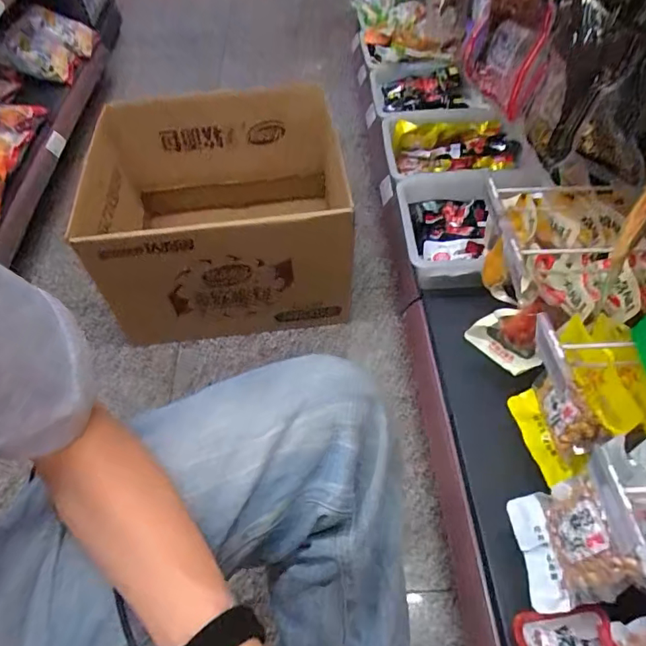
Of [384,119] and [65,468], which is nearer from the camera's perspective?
[65,468]

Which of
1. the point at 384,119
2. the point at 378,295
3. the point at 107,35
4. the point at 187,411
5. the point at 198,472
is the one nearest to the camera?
the point at 198,472

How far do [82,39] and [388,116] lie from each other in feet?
3.50

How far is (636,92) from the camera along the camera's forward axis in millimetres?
463

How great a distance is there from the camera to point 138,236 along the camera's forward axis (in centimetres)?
83.2

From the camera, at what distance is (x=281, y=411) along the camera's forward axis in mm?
409

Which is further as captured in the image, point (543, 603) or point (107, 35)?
point (107, 35)

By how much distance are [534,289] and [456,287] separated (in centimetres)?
28.3

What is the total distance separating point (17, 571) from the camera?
1.170 feet

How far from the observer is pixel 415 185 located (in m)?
1.04

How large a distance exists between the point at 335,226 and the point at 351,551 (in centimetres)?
56.8

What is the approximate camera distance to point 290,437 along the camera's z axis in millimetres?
400

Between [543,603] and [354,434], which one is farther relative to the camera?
[543,603]

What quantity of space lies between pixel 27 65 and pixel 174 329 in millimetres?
1083

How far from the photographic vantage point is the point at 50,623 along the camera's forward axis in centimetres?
36.4

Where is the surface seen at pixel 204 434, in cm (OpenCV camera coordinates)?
(-10.1, 9.6, 41.5)

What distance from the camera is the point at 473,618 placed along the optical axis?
2.267 feet

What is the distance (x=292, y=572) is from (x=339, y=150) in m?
1.00

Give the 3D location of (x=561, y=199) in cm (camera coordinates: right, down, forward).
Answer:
(32.5, -16.9, 66.4)

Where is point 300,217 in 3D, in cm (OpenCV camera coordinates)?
(-3.8, -18.0, 82.8)

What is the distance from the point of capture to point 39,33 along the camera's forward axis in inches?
59.13

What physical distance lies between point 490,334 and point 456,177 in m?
0.43

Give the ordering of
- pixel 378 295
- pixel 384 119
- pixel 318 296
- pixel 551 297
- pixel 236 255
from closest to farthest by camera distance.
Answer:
pixel 551 297
pixel 236 255
pixel 318 296
pixel 378 295
pixel 384 119
